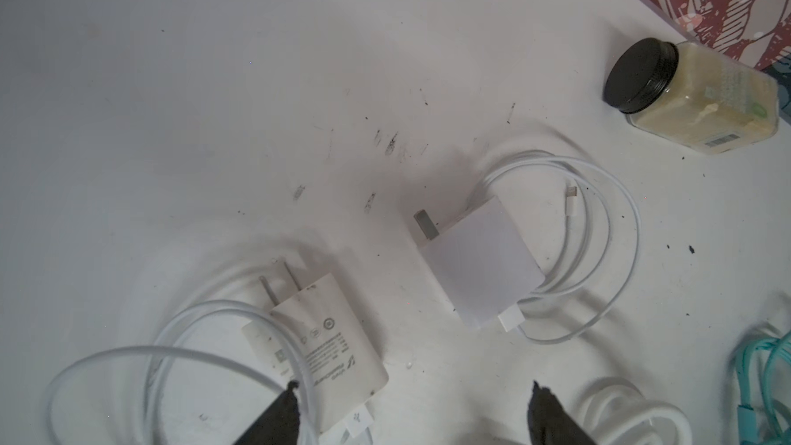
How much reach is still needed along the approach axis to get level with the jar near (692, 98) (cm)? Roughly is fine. 14 cm in the pointing direction.
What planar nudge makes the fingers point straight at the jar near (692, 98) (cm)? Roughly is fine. Shift it 18 cm right and 7 cm up.
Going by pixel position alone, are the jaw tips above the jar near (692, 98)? No.
